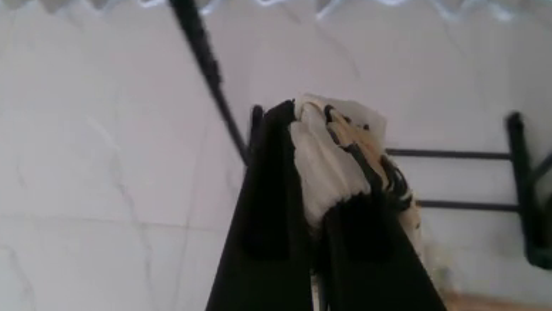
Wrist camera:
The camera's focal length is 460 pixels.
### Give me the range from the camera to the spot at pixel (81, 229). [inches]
50.0 inches

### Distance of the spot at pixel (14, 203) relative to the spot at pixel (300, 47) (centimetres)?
97.2 centimetres

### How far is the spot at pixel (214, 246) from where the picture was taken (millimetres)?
1216 millimetres

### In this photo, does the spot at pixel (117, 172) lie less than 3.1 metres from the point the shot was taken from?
yes

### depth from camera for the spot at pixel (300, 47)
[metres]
1.452 metres

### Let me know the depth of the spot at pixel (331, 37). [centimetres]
145.6 centimetres

